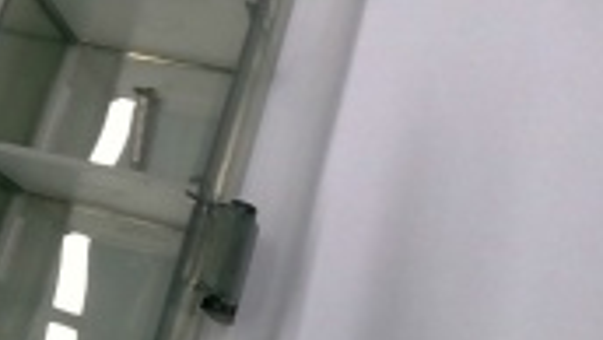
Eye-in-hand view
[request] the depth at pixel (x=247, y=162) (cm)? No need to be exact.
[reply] The camera's distance to pixel (x=247, y=162) comes out to 20 cm.
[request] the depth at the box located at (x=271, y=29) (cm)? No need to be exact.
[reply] The camera's distance to the box located at (x=271, y=29) comes out to 20 cm.
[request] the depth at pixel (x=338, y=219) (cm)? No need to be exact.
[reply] The camera's distance to pixel (x=338, y=219) comes out to 20 cm.
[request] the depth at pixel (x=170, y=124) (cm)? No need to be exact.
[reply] The camera's distance to pixel (x=170, y=124) comes out to 22 cm.
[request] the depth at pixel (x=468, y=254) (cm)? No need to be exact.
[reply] The camera's distance to pixel (x=468, y=254) comes out to 20 cm.
